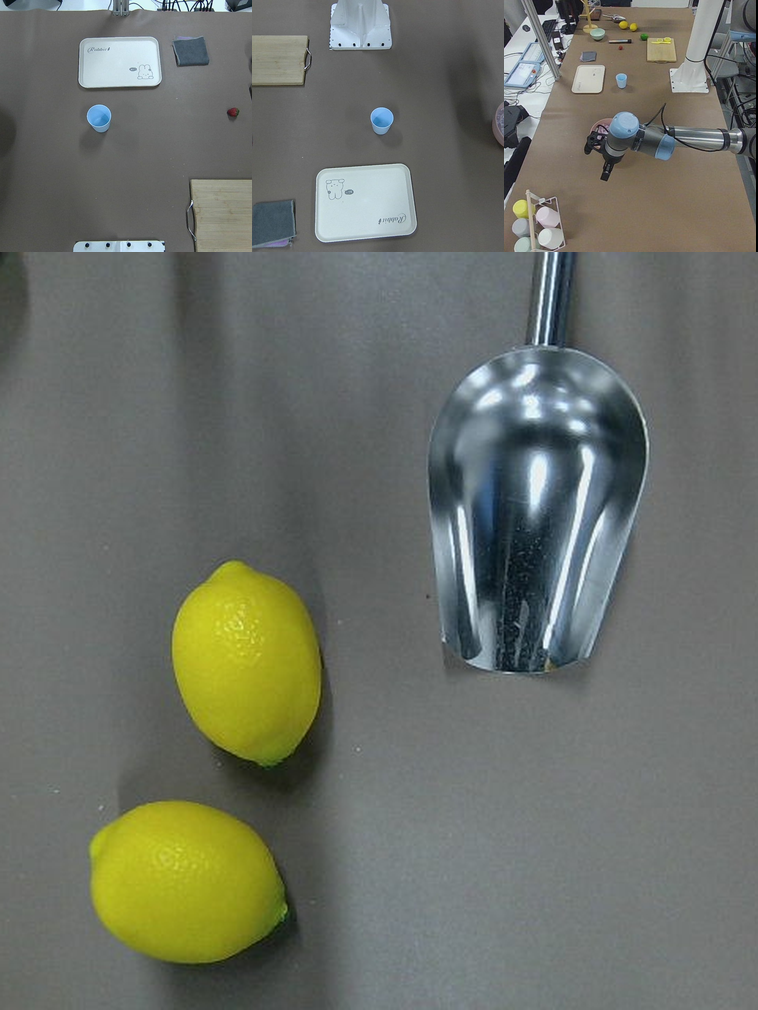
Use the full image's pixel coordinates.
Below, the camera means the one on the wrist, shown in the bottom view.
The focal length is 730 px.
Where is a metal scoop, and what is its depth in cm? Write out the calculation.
Location: (539, 536)
Opposite edges: (428, 462), (646, 462)
Span in the image = 646 - 428 = 218 px
Real span ≈ 9.6 cm
Distance = focal length * real span / span in the image = 730 * 9.6 / 218 = 32.1 cm
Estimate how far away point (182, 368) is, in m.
0.374
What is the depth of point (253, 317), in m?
0.372
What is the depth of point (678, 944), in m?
0.358
